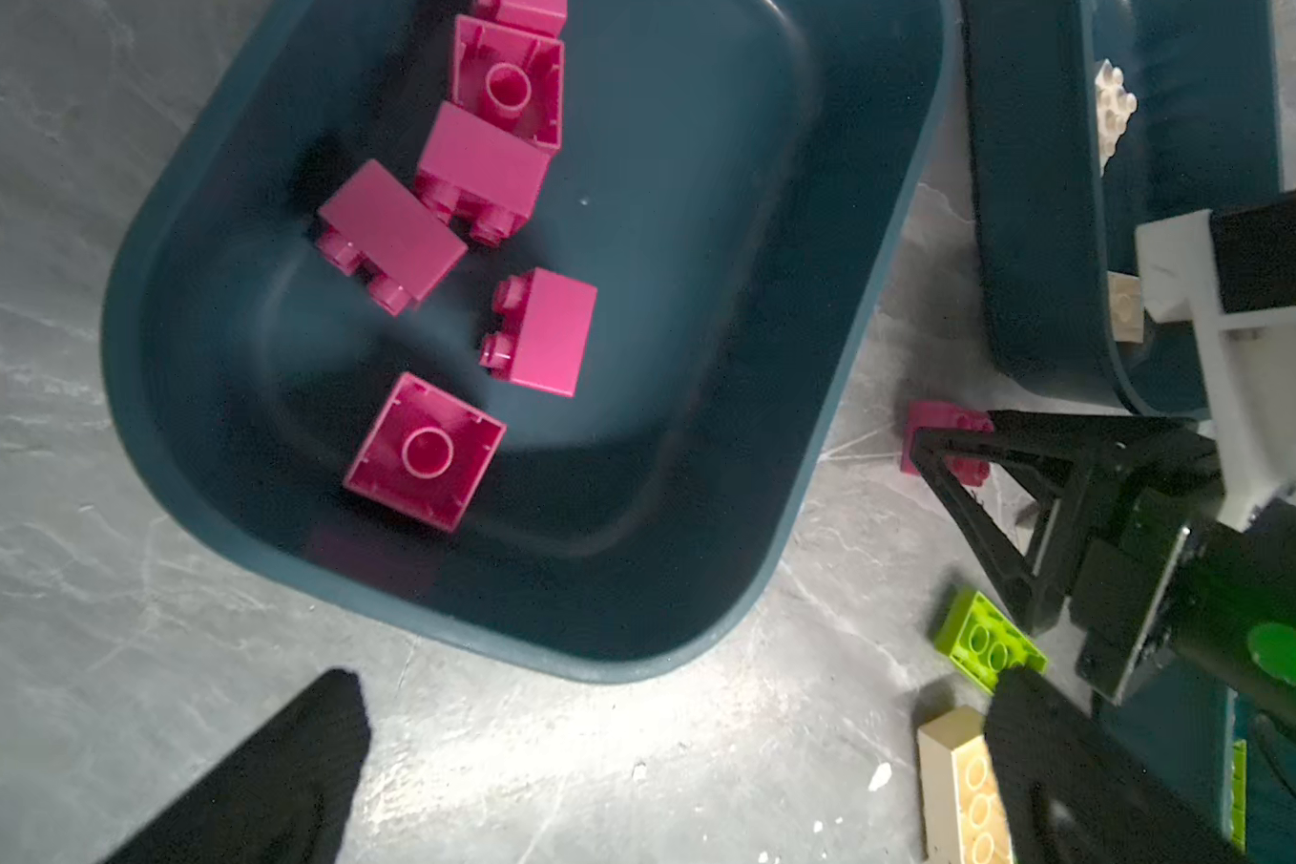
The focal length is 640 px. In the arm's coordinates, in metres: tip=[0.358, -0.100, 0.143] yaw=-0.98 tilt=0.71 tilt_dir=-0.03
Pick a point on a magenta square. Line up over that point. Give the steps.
Magenta square: pixel (425, 455)
Where the gripper would land: (510, 551)
Offset right in the picture ≈ -0.027 m
Offset up in the picture ≈ 0.029 m
Picture right, in the arm's axes = (cos(yaw), sin(yaw)) = (cos(-0.98), sin(-0.98)) = (0.557, -0.830)
Picture up, in the arm's axes = (-sin(yaw), cos(yaw)) = (0.830, 0.557)
Move = offset right × picture right + offset up × picture up = -0.027 × (0.557, -0.830) + 0.029 × (0.830, 0.557) = (0.009, 0.039) m
Target = tip + move = (0.358, -0.100) + (0.009, 0.039) = (0.367, -0.061) m
Distance to move = √(0.009² + 0.039²) = 0.040 m
Lined up to begin with (within 0.02 m)? 0.040 ≥ 0.02, so no
